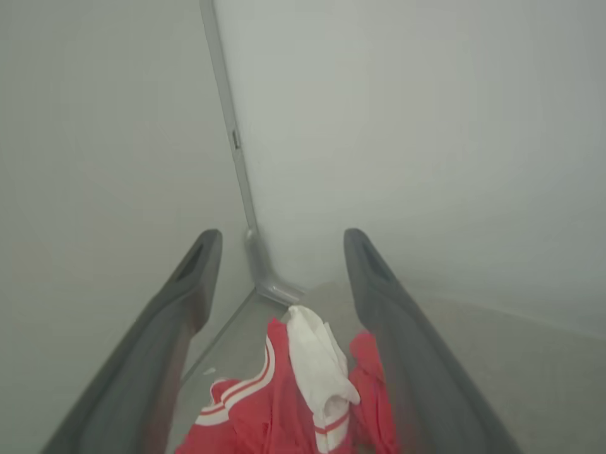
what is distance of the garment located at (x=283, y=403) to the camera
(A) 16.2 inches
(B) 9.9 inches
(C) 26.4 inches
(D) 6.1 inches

(B) 9.9 inches

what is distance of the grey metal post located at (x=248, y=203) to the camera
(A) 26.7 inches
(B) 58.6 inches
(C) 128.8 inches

(A) 26.7 inches

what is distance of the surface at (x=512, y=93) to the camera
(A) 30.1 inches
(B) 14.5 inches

(B) 14.5 inches

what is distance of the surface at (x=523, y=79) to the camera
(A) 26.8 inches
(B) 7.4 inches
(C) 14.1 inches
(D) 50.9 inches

(C) 14.1 inches

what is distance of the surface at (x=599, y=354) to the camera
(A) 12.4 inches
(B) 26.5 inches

(A) 12.4 inches

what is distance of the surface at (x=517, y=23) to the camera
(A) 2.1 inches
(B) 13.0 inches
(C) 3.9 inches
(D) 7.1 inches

(B) 13.0 inches

